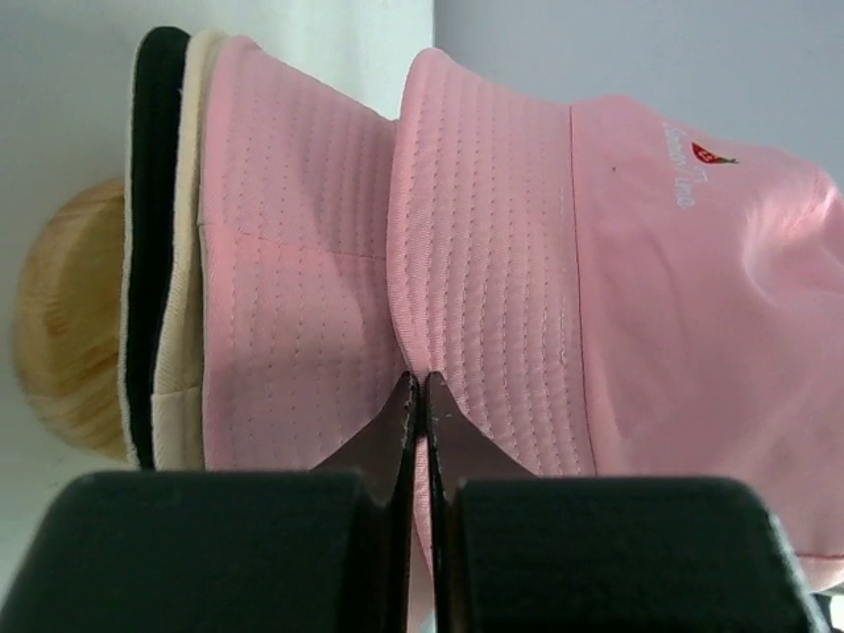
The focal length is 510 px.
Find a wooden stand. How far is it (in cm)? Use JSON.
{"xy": [65, 330], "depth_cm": 21.5}
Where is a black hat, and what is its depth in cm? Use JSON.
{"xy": [156, 199], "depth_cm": 13.1}
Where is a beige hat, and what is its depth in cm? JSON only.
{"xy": [178, 356], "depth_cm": 12.5}
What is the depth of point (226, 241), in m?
0.132
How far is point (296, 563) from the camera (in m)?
0.031
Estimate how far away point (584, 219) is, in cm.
18.1
